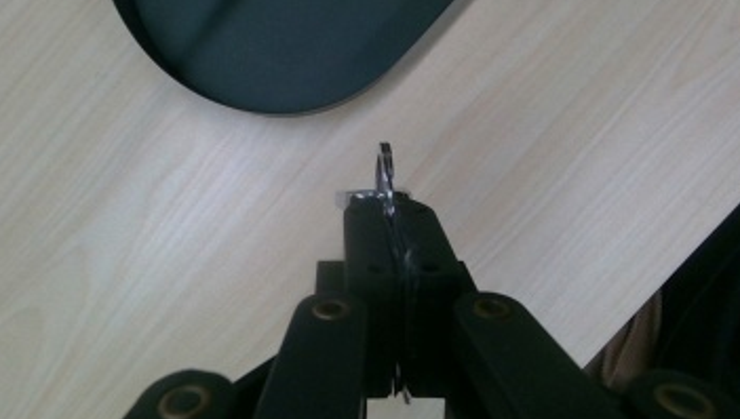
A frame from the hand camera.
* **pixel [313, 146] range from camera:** 9 inches
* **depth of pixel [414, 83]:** 9 inches
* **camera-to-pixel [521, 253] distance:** 10 inches
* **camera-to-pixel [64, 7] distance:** 9 inches
